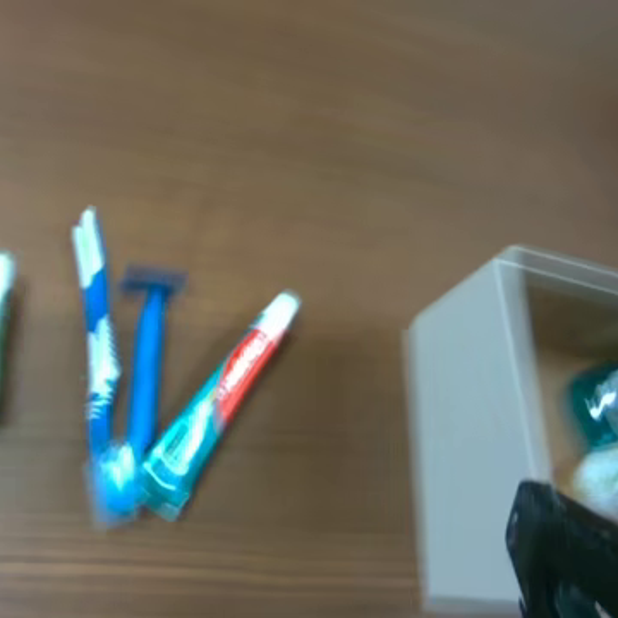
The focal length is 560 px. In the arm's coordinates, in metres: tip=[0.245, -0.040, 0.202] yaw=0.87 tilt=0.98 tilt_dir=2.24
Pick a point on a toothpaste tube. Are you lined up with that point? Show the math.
Toothpaste tube: pixel (172, 466)
Going straight down, the gripper lands at: (117, 574)
Error right in the picture: about 0.022 m
Error up in the picture: about 0.054 m
Picture right, in the arm's axes = (cos(yaw), sin(yaw)) = (cos(0.87), sin(0.87)) = (0.645, 0.764)
Picture up, in the arm's axes = (-sin(yaw), cos(yaw)) = (-0.764, 0.645)
Move = error right * picture right + error up * picture up = 0.022 * (0.645, 0.764) + 0.054 * (-0.764, 0.645) = (-0.027, 0.052) m
New position = tip + move = (0.245, -0.040) + (-0.027, 0.052) = (0.218, 0.012) m
Length of the move = sqrt((-0.027)^2 + 0.052^2) = 0.059 m
Lined up (within 0.02 m)? 0.059 >= 0.02, so no
